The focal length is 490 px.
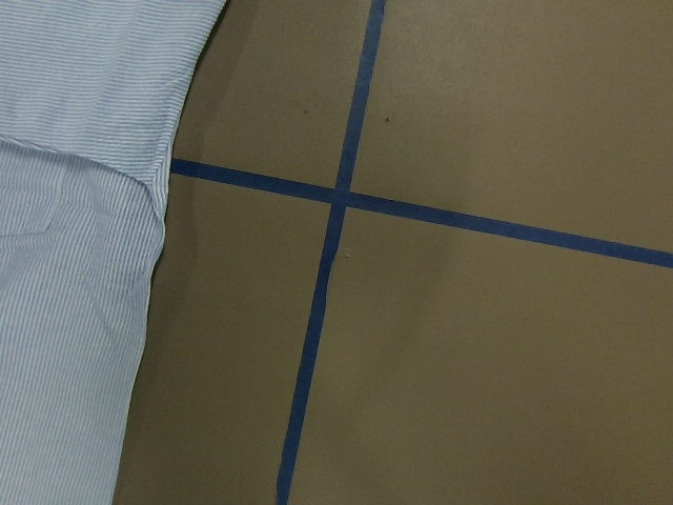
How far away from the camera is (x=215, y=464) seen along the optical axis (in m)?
0.320

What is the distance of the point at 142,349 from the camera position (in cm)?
31.4

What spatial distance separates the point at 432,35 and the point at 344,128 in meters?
0.087

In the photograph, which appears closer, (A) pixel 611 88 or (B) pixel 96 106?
(B) pixel 96 106

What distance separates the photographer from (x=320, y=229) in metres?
0.324

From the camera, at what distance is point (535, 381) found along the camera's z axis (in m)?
0.327

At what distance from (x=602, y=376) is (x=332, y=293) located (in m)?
0.191

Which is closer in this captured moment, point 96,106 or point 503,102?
point 96,106

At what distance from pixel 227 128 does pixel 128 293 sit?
12.7cm

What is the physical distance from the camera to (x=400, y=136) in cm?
32.7

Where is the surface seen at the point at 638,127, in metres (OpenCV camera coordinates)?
(0.206, -0.084, 0.331)

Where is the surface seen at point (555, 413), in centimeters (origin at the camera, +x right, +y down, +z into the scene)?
(14.7, 11.0, 32.7)

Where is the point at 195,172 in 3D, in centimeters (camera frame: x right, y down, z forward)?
(-9.5, -5.2, 32.3)

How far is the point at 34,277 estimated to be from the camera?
1.020 feet

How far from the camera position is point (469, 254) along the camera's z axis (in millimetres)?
327

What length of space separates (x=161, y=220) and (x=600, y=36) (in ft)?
1.048

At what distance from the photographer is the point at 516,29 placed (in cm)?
33.0

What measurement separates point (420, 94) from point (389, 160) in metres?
0.049

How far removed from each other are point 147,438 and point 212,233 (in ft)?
0.464

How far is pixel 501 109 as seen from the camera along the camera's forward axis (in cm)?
32.9
